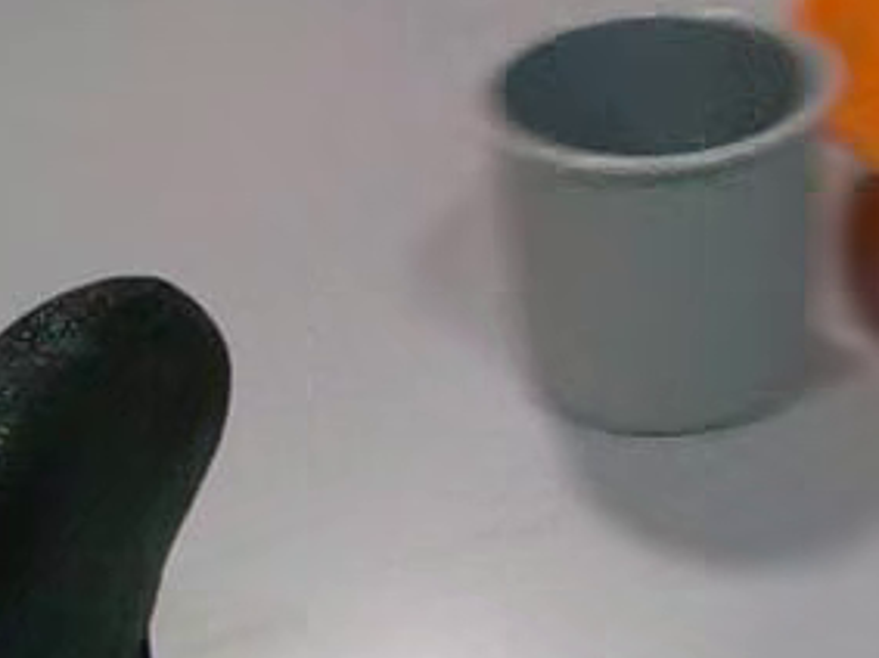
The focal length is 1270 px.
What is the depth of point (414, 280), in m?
0.363
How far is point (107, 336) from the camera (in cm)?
8.6
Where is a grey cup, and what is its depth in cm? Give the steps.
Location: (653, 131)
Endpoints: (663, 17), (663, 432)
Size in pixels = 432 - 17 = 415 px
Physical size ~ 10.6 cm
Depth = focal length * physical size / size in pixels = 1270 * 10.6 / 415 = 32.4 cm
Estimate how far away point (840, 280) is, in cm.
34.2
